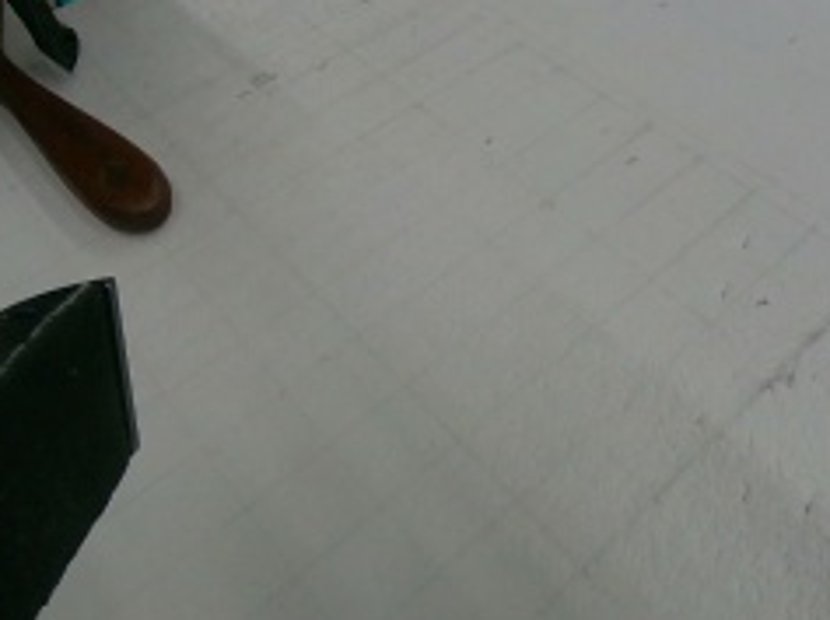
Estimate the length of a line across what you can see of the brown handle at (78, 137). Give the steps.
Real span ≈ 1.8 cm
Opposite edges: (53, 163), (96, 121)
Span in pixels = √((96 − 53)² + (163 − 121)²) = 60 px
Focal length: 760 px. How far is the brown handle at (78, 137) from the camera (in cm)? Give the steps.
Distance = focal length × real span / span in pixels = 760 × 1.8 / 60 = 22.8 cm
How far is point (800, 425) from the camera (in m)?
0.179
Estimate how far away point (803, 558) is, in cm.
16.1
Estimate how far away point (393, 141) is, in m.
0.242
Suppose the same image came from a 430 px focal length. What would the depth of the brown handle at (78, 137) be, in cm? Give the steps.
Distance = focal length × real span / span in pixels = 430 × 1.8 / 60 = 12.9 cm
